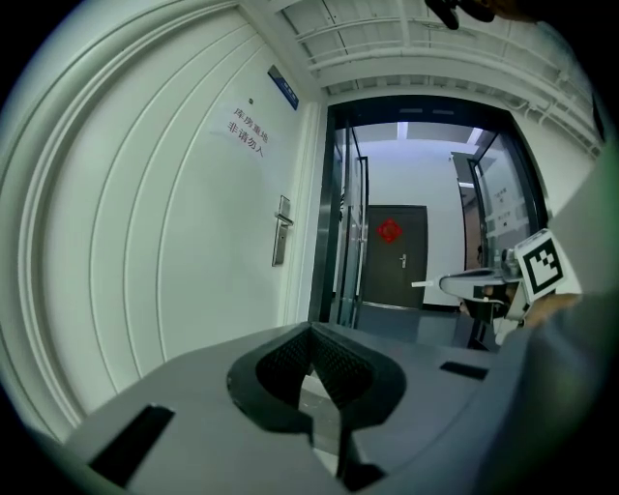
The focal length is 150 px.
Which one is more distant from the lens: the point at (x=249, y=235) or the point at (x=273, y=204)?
point at (x=273, y=204)

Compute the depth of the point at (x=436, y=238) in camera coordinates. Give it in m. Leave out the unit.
2.74

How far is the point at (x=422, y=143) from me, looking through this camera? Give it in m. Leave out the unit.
2.95

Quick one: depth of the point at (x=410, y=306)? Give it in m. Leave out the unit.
2.80

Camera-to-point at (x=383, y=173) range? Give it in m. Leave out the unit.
3.34

